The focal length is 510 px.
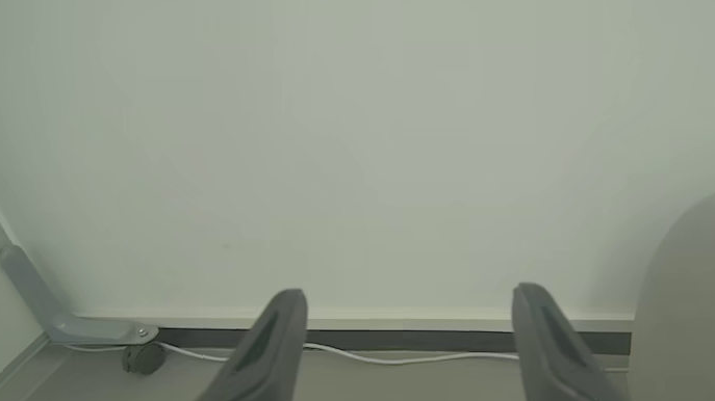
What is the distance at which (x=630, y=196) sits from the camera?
60.8 cm

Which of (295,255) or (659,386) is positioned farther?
(295,255)

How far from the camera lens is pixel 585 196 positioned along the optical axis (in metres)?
0.622

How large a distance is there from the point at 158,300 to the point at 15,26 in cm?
45.0

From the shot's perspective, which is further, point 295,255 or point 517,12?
point 295,255

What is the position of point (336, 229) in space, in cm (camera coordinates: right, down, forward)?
(-3.0, 4.2, 73.9)

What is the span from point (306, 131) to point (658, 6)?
0.418 m

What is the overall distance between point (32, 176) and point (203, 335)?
1.179 feet

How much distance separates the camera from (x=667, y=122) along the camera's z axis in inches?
21.98

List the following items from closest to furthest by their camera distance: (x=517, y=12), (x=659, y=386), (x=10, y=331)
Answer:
(x=659, y=386)
(x=517, y=12)
(x=10, y=331)

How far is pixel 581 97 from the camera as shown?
0.570 metres

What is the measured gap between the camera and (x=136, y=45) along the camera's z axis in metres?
0.682

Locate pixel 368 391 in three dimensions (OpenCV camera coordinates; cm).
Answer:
(1.5, 28.5, 74.4)

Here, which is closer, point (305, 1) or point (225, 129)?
point (305, 1)

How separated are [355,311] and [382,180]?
9.40 inches

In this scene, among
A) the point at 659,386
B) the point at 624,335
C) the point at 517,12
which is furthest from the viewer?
the point at 624,335

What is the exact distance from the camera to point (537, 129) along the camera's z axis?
60.0cm

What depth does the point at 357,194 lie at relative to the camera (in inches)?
27.69

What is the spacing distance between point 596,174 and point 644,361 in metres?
0.232

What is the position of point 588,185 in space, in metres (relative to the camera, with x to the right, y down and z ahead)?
(0.283, -0.019, 0.615)

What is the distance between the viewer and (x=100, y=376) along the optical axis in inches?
35.62

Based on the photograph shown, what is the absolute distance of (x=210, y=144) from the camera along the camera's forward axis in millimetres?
724

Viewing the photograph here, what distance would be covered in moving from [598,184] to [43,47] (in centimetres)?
72.9
